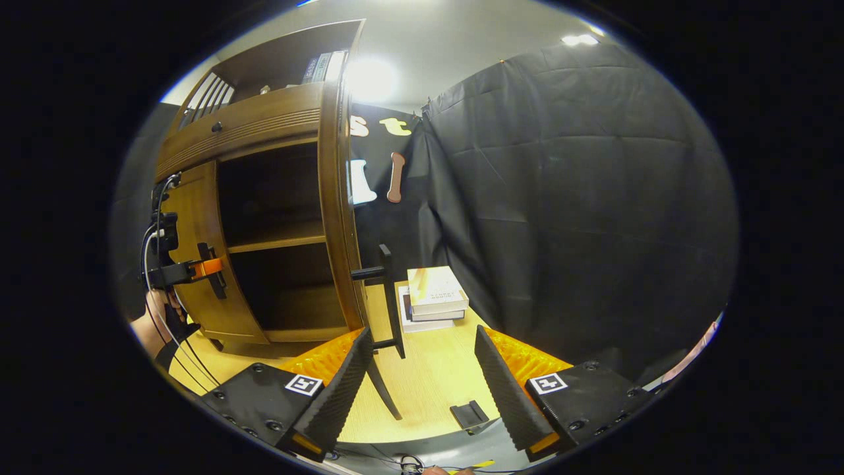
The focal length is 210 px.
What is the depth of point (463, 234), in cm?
122.5
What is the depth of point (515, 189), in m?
0.811
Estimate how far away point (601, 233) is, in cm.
51.5
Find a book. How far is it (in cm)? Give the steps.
Pixel: (438, 295)
Edges: (410, 295), (463, 289)
Size in the image = √((463 − 410)² + (295 − 289)²) = 53 px
Physical size ≈ 16.7 cm
Distance from the camera = focal length × physical size ÷ size in the image = 210 × 16.7 ÷ 53 = 66.2 cm
